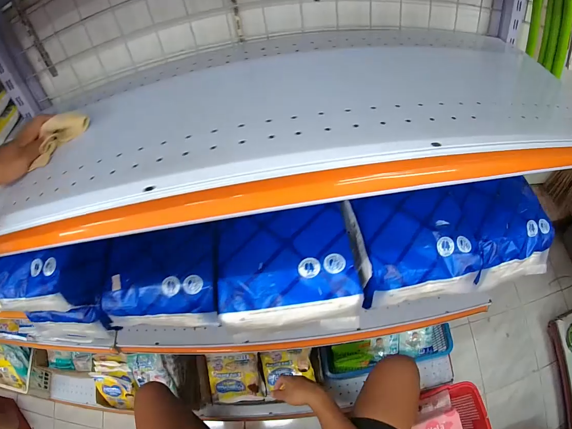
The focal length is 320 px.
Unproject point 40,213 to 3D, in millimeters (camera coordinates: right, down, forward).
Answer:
(-239, -4, 239)

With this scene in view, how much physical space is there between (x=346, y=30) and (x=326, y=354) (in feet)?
2.480

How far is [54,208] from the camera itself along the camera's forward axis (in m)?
0.239

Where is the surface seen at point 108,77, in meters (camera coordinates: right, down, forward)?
(-0.294, -0.237, 0.435)

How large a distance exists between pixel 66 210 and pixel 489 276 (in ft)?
1.643

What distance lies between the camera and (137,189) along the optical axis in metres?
0.238

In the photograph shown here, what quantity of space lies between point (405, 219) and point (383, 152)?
15.7 cm

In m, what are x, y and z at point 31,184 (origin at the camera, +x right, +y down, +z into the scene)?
(-0.287, -0.039, 0.270)

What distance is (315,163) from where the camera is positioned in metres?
0.234

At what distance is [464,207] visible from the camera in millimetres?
379

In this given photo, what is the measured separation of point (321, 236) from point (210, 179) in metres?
0.173

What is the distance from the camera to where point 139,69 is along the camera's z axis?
434mm

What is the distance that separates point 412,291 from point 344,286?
85 mm

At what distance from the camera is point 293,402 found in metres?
0.512

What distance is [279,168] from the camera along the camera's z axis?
234 millimetres

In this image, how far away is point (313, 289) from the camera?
33.8 cm

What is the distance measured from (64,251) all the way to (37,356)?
0.941 metres

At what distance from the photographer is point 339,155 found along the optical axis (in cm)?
23.7
